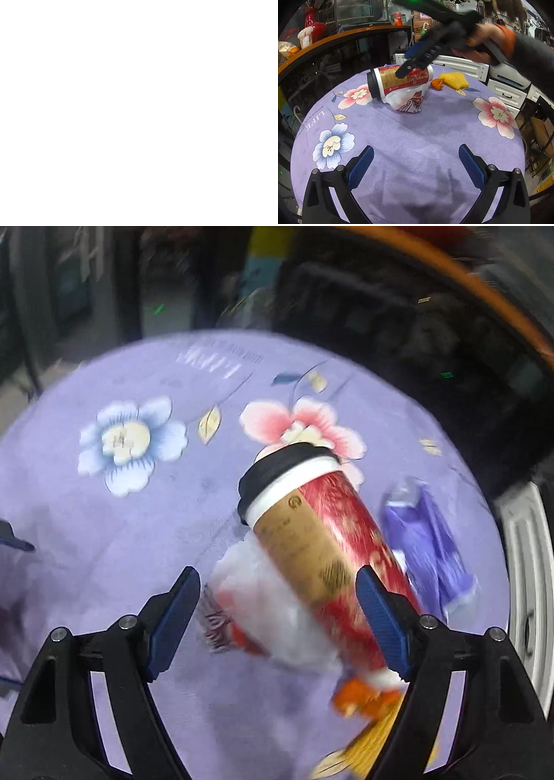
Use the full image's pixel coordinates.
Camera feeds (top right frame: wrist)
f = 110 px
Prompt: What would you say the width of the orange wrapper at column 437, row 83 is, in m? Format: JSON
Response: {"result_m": 0.038}

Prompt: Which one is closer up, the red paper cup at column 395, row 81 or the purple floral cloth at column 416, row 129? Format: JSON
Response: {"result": "purple floral cloth"}

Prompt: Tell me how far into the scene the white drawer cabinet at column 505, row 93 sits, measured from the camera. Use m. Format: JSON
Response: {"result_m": 0.633}

